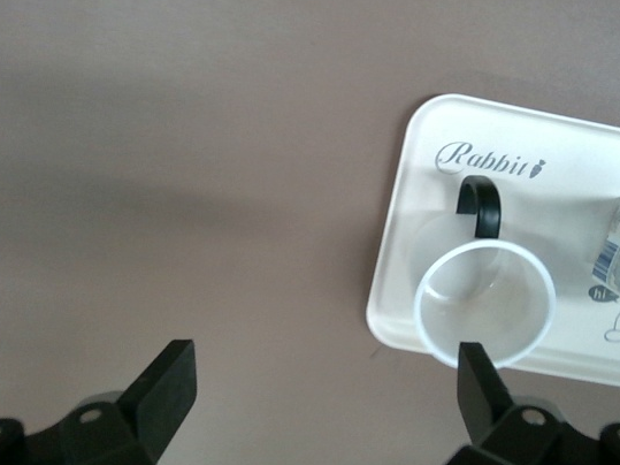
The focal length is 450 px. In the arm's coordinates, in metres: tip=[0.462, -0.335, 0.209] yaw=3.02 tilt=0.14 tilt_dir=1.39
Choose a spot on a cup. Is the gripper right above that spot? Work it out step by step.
Cup: pixel (484, 292)
Spot straight below the gripper: (344, 212)
Gap right in the image ≈ 0.121 m
Gap up in the image ≈ -0.073 m
Image right, in the arm's axes = (cos(yaw), sin(yaw)) = (cos(3.02), sin(3.02)) = (-0.993, 0.121)
Image up, in the arm's axes = (-sin(yaw), cos(yaw)) = (-0.121, -0.993)
Move = gap right * image right + gap up * image up = 0.121 * (-0.993, 0.121) + (-0.073) * (-0.121, -0.993) = (-0.111, 0.087) m
Goal = tip + move = (0.462, -0.335) + (-0.111, 0.087) = (0.351, -0.248) m
Length of the move = sqrt((-0.111)^2 + 0.087^2) = 0.141 m
Lined up (within 0.02 m)? 0.141 >= 0.02, so no
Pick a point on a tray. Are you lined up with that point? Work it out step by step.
Tray: pixel (561, 169)
Spot straight below the gripper: (344, 212)
Gap right in the image ≈ 0.178 m
Gap up in the image ≈ 0.034 m
Image right, in the arm's axes = (cos(yaw), sin(yaw)) = (cos(3.02), sin(3.02)) = (-0.993, 0.121)
Image up, in the arm's axes = (-sin(yaw), cos(yaw)) = (-0.121, -0.993)
Move = gap right * image right + gap up * image up = 0.178 * (-0.993, 0.121) + 0.034 * (-0.121, -0.993) = (-0.181, -0.012) m
Goal = tip + move = (0.462, -0.335) + (-0.181, -0.012) = (0.281, -0.347) m
Length of the move = sqrt((-0.181)^2 + (-0.012)^2) = 0.181 m
Lined up (within 0.02 m)? 0.181 >= 0.02, so no
